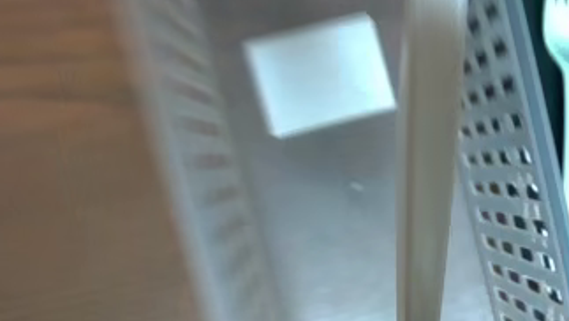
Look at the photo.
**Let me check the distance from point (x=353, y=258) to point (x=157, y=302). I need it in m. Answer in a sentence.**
A string stretched from point (x=353, y=258) to point (x=157, y=302) would measure 0.095 metres.

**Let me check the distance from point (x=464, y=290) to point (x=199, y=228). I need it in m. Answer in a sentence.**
A string stretched from point (x=464, y=290) to point (x=199, y=228) would measure 0.133 metres.

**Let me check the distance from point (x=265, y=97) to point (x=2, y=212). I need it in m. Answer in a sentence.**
A string stretched from point (x=265, y=97) to point (x=2, y=212) would measure 0.129 metres.

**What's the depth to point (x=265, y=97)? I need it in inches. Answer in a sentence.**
The distance from the camera to point (x=265, y=97) is 11.0 inches.

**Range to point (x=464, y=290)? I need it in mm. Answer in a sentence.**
The range from the camera to point (x=464, y=290) is 275 millimetres.

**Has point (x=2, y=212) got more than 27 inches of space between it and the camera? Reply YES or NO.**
NO

